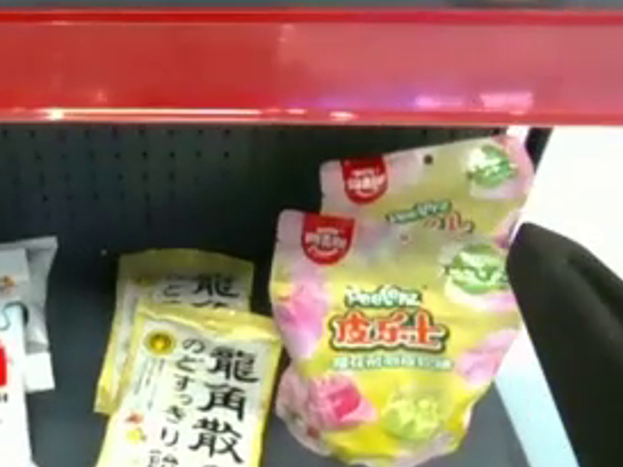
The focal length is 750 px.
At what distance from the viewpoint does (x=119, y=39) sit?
0.265 meters

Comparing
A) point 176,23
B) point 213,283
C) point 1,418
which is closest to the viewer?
point 176,23

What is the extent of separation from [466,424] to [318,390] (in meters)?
0.142

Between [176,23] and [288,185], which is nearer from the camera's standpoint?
[176,23]

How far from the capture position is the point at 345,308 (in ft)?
1.836

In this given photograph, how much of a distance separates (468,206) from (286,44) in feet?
1.237

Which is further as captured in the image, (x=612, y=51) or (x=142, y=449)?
(x=142, y=449)

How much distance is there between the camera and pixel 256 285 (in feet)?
2.459

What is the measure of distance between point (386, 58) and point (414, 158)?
0.327 m

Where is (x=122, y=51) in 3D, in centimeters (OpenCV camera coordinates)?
(-6.9, -6.6, 26.7)

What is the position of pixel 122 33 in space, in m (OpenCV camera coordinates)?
(-0.068, -0.072, 0.265)

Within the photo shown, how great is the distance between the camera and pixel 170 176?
2.350 feet

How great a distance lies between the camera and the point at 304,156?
721 mm

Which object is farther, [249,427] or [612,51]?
[249,427]

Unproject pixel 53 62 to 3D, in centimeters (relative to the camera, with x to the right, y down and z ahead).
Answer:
(-9.4, -6.3, 26.3)

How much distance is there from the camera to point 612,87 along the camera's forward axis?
0.307 meters

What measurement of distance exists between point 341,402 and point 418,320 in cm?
9.2

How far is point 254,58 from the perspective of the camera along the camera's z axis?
27.6 centimetres

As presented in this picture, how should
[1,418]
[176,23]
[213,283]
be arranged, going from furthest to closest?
[213,283] → [1,418] → [176,23]

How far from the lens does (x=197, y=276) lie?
2.389 feet

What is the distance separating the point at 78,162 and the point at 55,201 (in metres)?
0.051

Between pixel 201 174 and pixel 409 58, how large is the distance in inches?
17.87

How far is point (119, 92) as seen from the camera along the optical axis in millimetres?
271
